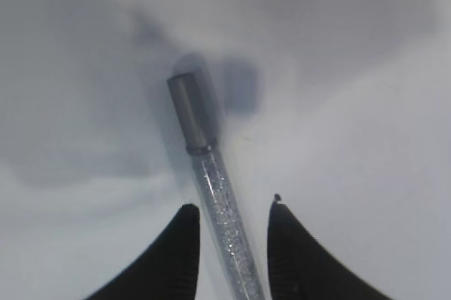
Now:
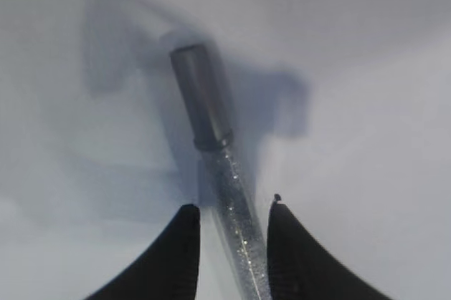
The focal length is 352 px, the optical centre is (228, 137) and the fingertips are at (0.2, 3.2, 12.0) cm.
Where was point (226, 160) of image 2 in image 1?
[212, 162]
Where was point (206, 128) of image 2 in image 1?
[195, 138]
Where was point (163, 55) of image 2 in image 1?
[163, 80]
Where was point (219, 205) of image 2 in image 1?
[210, 200]
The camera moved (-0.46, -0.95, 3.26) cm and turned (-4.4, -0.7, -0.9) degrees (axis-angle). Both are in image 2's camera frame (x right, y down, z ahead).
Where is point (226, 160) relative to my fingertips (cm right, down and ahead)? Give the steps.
Match in image 1: (212, 162)
Lens distortion: small
With the camera's turn undone = (212, 162) rotated by (4.4, 0.7, 0.9) degrees = (216, 135)
Shift in y = 135 - 160 = -25 px
Pixels from centre = 135 - 137 = -2 px
Depth = (focal length × move down - pixels from centre × move ahead) / shift = (352 × (-0.95) - (-2) × 3.26) / (-25) = (-334.4 - (-6.52)) / (-25) = -327.88 / (-25) = 13.1 cm
Right of the camera = (x - centre x) × depth / focal length = (226 - 228) × 13.1 / 352 = -0.1 cm
Down from the camera = (y - centre y) × depth / focal length = (160 - 137) × 13.1 / 352 = 0.9 cm
From the fingertips = (right, down, depth) - fingertips = (-0.1, 0.9, 13.1) - (0.2, 3.2, 12.0) = (-0.3, -2.3, 1.1) cm
If I closed now, would that point be between the fingertips? no
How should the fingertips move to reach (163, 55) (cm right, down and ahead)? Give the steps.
Match in image 1: (163, 80)
Lens distortion: small
With the camera's turn undone = (163, 80) rotated by (4.4, 0.7, 0.9) degrees = (168, 51)
Shift in x = 168 - 163 = 5 px, too small to triangulate
Depth ≈ 11.5 cm
Right of the camera = (x - centre x) × depth / focal length = (163 - 228) × 11.5 / 352 = -2.1 cm
Down from the camera = (y - centre y) × depth / focal length = (55 - 137) × 11.5 / 352 = -2.7 cm
From the fingertips = (right, down, depth) - fingertips = (-2.1, -2.7, 11.5) - (0.2, 3.2, 12.0) = (-2.3, -5.9, -0.5) cm
If I closed now, would that point be between the fingertips? no
